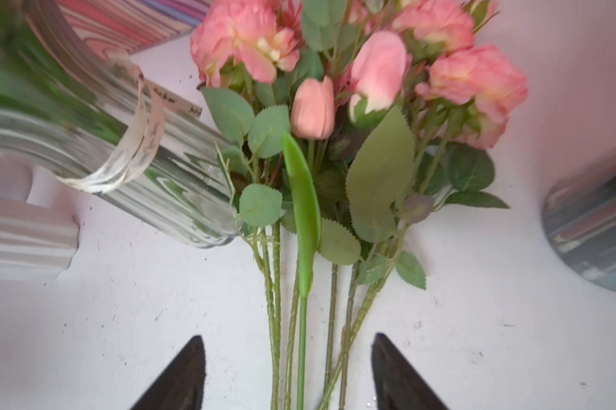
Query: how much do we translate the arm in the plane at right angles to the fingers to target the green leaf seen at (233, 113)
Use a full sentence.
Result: The horizontal and vertical correction to target the green leaf seen at (233, 113) is 5 cm to the left and 5 cm up.
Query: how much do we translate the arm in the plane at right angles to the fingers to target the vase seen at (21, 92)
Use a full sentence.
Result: The horizontal and vertical correction to target the vase seen at (21, 92) is 10 cm to the left and 8 cm up.
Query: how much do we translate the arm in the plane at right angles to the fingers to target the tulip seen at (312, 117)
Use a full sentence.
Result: The horizontal and vertical correction to target the tulip seen at (312, 117) is 1 cm to the right and 5 cm up.
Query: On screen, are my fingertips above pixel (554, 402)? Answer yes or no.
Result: Yes.
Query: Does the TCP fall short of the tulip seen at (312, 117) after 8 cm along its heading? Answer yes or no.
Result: yes
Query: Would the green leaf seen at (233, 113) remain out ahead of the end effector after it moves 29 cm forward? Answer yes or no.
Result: no
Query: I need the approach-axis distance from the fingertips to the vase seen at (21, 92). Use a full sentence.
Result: Ignoring sideways offset, the vase seen at (21, 92) is ahead of the fingertips along the tool axis by 5 cm.
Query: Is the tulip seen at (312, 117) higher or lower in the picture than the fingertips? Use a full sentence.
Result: In the picture, the tulip seen at (312, 117) appears higher than the fingertips.
